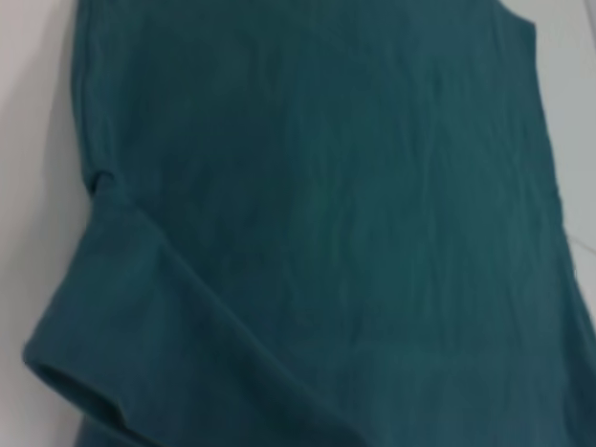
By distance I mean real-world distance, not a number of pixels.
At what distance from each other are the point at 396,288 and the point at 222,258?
0.137 m

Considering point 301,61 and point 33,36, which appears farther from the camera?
point 301,61

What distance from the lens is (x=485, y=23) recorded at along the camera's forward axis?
1.995 ft

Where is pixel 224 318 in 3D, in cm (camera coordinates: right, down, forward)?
(-3.3, 4.3, 26.4)

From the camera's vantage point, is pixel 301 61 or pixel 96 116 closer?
pixel 96 116

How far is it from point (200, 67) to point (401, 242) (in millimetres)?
173

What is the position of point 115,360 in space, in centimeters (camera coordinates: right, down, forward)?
(-6.9, 5.2, 22.1)

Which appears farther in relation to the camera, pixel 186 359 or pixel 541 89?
pixel 541 89

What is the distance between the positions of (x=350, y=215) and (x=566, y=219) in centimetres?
36.7

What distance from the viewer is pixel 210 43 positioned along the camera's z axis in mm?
317

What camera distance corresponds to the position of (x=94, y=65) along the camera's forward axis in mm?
259

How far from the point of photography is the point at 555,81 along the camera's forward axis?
737 mm

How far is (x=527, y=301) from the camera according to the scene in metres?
0.491

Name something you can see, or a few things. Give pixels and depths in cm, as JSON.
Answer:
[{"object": "shirt", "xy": [339, 225], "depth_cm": 34.6}]

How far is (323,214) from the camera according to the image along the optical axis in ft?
1.112

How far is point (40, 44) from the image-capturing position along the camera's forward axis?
0.810 feet

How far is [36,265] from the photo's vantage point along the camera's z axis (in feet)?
0.715

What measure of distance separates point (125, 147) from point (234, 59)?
3.85 inches
